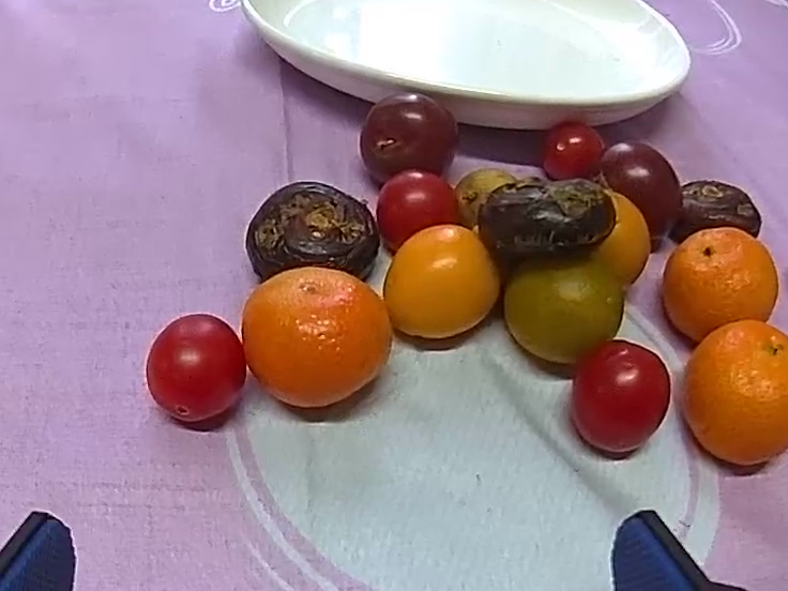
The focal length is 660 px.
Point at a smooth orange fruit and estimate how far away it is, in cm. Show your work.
Pixel: (318, 334)
Edge pixels: (245, 353), (388, 318)
Apparent size = √((388 − 245)² + (353 − 318)²) = 147 px
Real size ≈ 4.2 cm
Depth = focal length × real size / apparent size = 660 × 4.2 / 147 = 18.9 cm
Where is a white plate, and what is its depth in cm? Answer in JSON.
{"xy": [520, 40], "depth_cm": 35.8}
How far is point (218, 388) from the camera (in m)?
0.181
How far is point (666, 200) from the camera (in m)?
0.232
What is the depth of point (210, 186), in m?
0.264
